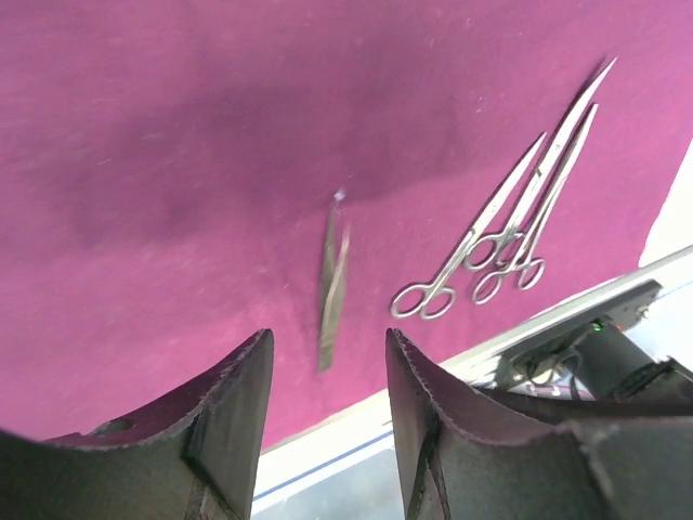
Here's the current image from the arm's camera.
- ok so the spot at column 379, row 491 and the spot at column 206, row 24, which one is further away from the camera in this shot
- The spot at column 379, row 491
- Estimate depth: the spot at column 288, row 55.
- 14 cm
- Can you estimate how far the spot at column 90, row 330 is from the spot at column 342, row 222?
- 12 cm
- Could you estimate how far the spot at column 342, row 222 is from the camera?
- 20 cm
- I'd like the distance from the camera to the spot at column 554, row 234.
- 30 cm
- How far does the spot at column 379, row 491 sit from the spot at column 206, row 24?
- 52 cm
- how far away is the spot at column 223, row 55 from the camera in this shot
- 14 cm
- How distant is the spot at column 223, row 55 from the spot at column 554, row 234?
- 26 cm
